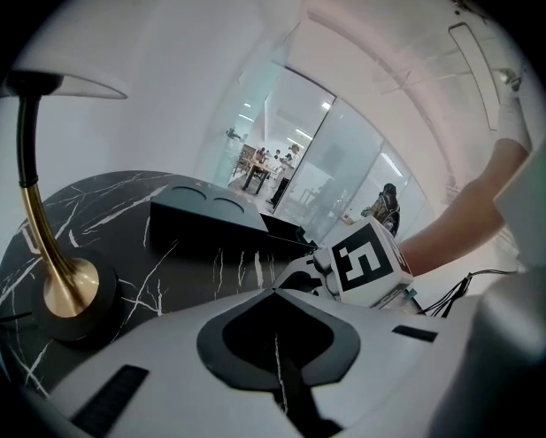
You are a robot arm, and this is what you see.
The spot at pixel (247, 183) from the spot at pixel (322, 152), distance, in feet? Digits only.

7.4

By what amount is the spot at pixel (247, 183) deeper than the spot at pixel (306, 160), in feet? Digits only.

5.4

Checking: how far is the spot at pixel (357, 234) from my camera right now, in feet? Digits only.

0.4

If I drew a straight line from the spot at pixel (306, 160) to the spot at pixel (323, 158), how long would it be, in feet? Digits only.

0.9

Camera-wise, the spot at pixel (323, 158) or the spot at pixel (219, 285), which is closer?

spot at pixel (219, 285)

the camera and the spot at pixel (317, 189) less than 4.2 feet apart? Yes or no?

no

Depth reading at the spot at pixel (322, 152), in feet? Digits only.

6.1

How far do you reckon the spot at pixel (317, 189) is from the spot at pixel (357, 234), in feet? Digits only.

7.1

